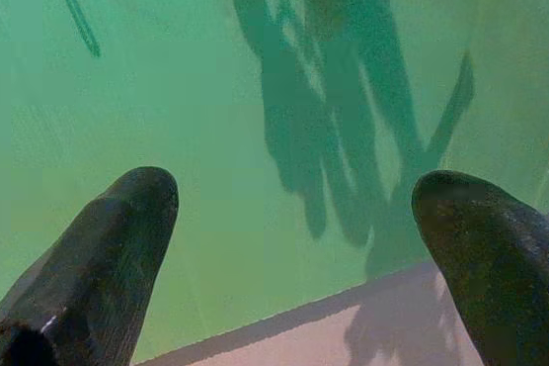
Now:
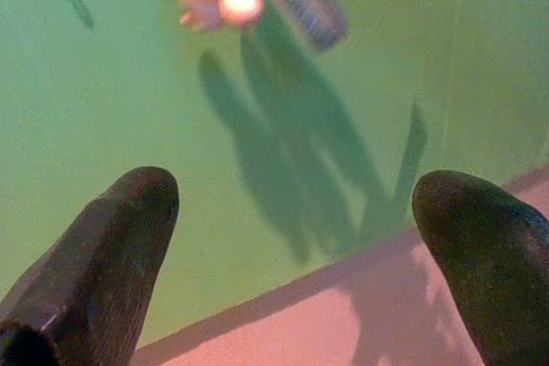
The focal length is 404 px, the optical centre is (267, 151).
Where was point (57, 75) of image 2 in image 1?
[56, 100]
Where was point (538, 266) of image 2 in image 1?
on the gripper
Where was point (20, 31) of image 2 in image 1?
[22, 54]
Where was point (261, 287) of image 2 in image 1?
[240, 314]
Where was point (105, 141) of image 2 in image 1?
[98, 167]
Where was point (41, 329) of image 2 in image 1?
on the gripper
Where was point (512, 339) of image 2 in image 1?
on the gripper
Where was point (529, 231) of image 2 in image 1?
on the gripper
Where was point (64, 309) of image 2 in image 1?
on the gripper
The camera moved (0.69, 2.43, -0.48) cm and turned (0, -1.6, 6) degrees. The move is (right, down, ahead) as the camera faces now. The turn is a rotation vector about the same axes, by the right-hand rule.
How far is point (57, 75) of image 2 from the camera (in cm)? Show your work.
In image 1: (56, 100)
Lens distortion: small
With the camera's turn undone = (56, 100) rotated by (0, 1.6, -6) degrees = (66, 122)
Disparity in y = 122 − 75 = 47 px
Pixels from centre = 122 − 151 = -29 px
Depth = (focal length × move down − pixels from centre × move ahead) ÷ disparity = (404 × 2.43 − (-29) × (-0.48)) ÷ 47 = (981.72 − 13.92) ÷ 47 = 967.8 ÷ 47 = 20.6 cm
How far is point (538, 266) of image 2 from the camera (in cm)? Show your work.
In image 1: it moves with the camera, so can't triangulate
Depth by eye ≈ 6.5 cm
